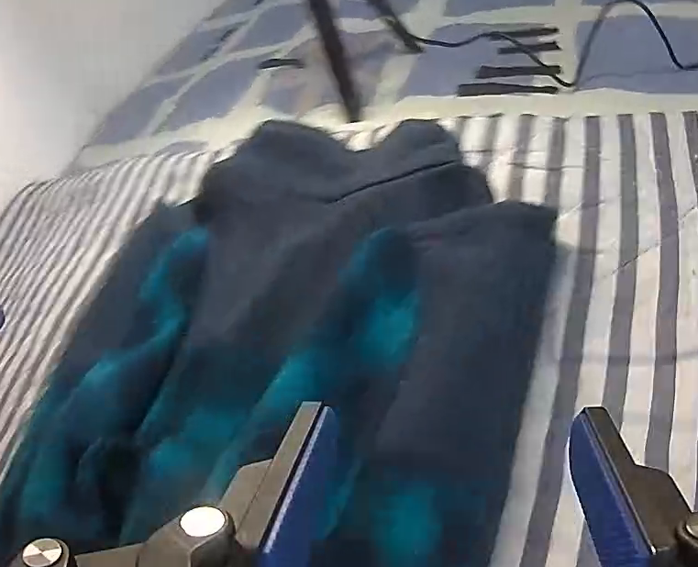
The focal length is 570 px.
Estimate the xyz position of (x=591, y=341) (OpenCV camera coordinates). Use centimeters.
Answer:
(10.8, 2.7, 23.8)

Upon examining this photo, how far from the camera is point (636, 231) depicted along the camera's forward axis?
261mm

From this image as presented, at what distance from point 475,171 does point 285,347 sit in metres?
0.14

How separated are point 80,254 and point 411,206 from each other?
323 millimetres

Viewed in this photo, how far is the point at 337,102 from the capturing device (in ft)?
1.57

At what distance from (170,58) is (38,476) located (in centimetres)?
68.2

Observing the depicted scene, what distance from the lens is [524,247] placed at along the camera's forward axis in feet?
0.85

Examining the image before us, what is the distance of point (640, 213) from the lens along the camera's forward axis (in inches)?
10.49

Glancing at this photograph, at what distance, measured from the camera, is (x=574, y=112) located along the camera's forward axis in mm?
355

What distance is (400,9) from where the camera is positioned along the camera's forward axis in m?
0.57

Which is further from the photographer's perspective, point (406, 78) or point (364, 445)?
point (406, 78)

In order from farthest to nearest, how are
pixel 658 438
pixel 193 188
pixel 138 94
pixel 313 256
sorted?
1. pixel 138 94
2. pixel 193 188
3. pixel 313 256
4. pixel 658 438

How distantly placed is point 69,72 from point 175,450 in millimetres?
649

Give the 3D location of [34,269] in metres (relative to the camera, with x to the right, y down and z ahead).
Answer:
(-0.311, -0.010, 0.496)

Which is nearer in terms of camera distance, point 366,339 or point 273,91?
point 366,339

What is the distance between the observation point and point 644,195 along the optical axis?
27.2 centimetres

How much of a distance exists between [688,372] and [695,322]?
26mm

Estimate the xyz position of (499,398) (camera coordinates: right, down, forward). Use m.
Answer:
(0.059, 0.046, 0.217)

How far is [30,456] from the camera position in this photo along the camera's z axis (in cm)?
27.8

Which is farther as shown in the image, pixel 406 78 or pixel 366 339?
pixel 406 78

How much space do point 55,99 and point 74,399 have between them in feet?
1.85

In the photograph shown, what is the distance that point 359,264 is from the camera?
263mm

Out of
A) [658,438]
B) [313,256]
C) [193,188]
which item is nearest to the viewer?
[658,438]
